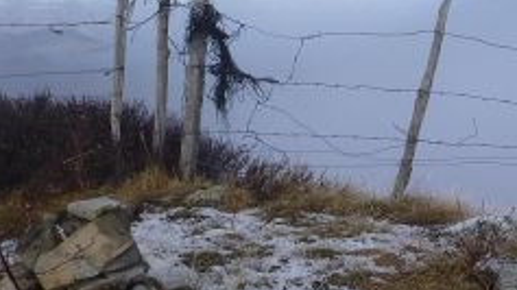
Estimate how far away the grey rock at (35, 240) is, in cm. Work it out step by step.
Endpoints: (16, 260), (59, 218)
True span: about 36.5 cm
Span in pixels = sqrt((59 - 16)^2 + (260 - 218)^2) = 60 px
Focal length: about 890 px
Distance from the camera = focal length * true span / span in pixels = 890 * 36.5 / 60 = 541.4 cm
